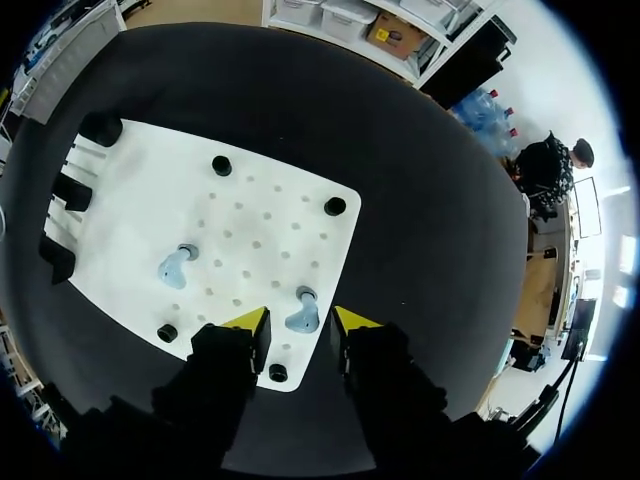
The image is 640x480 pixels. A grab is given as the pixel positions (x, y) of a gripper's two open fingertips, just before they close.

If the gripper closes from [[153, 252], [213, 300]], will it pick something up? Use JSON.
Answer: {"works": true}

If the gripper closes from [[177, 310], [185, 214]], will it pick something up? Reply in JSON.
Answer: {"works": true}

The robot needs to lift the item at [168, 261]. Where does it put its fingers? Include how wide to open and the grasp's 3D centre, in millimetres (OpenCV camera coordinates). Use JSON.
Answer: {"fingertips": [[177, 291], [198, 237]], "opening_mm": 37, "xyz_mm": [-74, 19, 114]}

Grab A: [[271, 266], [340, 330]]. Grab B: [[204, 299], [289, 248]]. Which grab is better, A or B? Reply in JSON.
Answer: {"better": "A", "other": "misses"}

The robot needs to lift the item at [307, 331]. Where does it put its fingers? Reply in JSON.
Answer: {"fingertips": [[282, 286], [320, 327]]}

